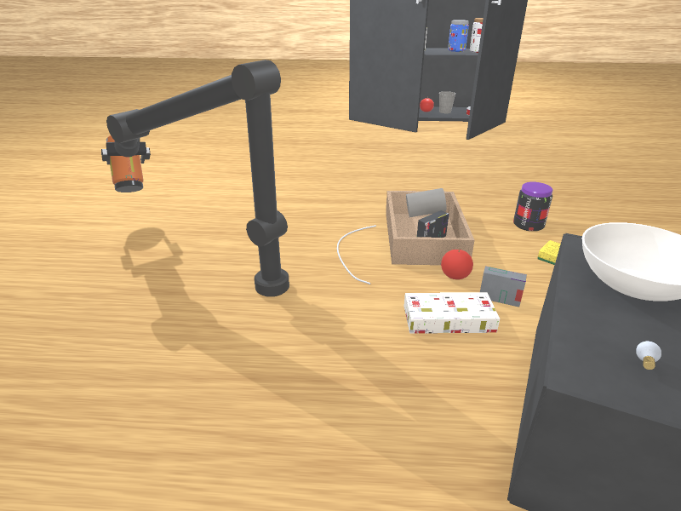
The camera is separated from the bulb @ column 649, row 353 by 0.561 meters.
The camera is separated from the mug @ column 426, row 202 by 1.286 meters.
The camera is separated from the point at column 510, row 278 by 1.017 meters.
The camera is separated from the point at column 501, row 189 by 1.612 meters.
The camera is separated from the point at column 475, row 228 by 1.364 meters.
